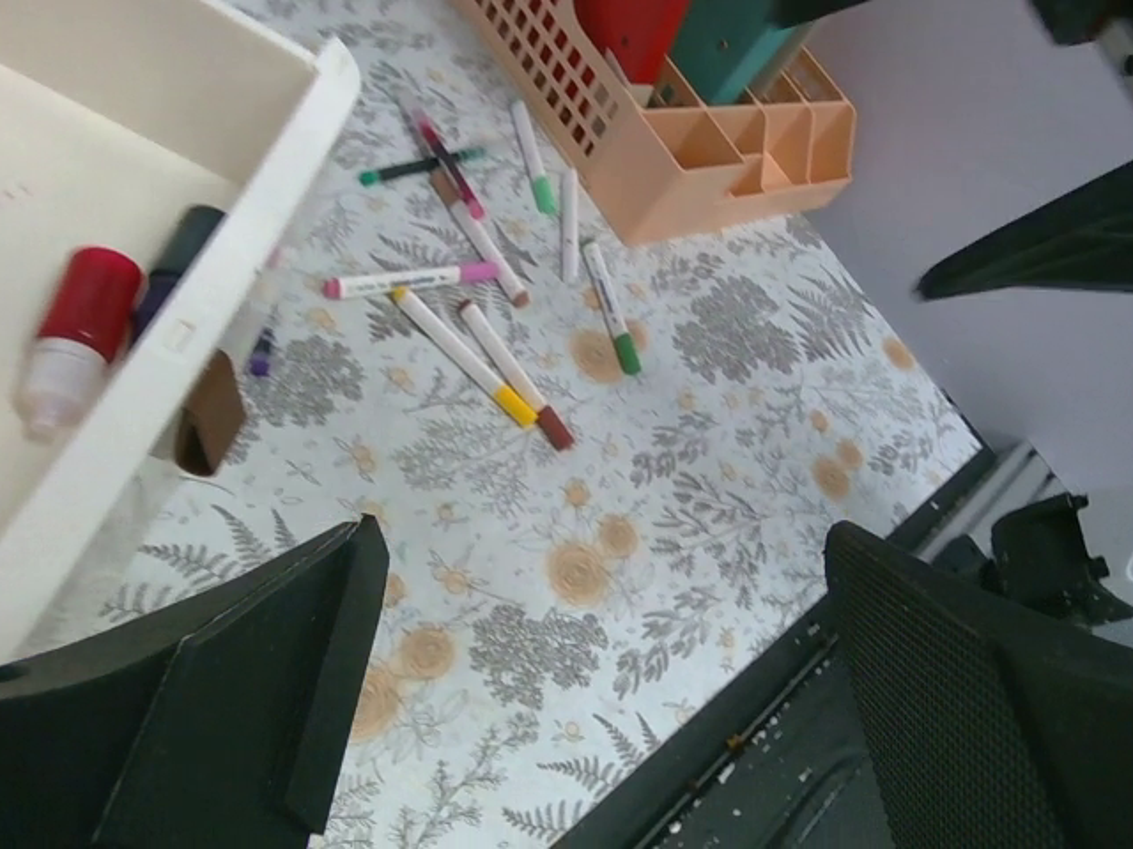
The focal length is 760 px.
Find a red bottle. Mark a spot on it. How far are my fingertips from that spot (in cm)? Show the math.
Where the fingertips would meet: pixel (599, 528), depth ≈ 14.9 cm
Red bottle: pixel (84, 331), depth ≈ 21.4 cm
Ahead = object depth − fingertip depth = 21.4 − 14.9 = 6.5 cm
Right of the fingertips ≈ -14.7 cm
Down from the fingertips ≈ -4.7 cm
Total distance = √(ahead² + right² + down²) = √(6.5² + (-14.7)² + (-4.7)²) = 16.7 cm
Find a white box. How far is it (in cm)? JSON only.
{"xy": [68, 115], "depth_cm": 26.3}
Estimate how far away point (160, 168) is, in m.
0.271
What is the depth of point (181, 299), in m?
0.185
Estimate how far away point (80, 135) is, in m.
0.261
